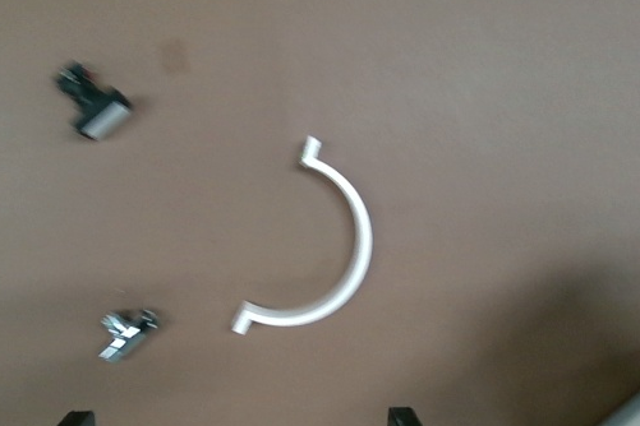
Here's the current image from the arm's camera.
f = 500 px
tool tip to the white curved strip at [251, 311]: 30 cm.
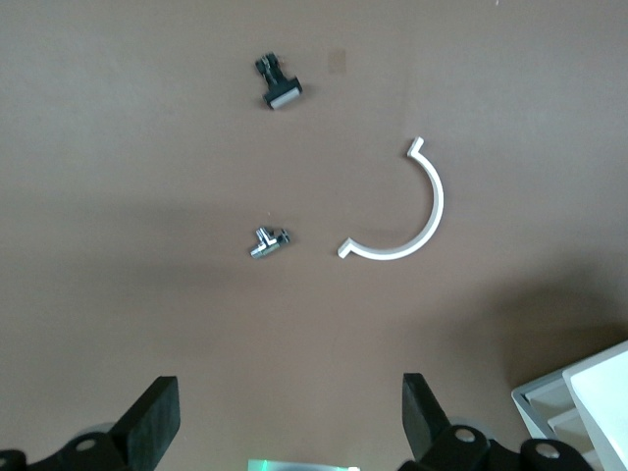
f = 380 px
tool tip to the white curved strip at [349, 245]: 38 cm.
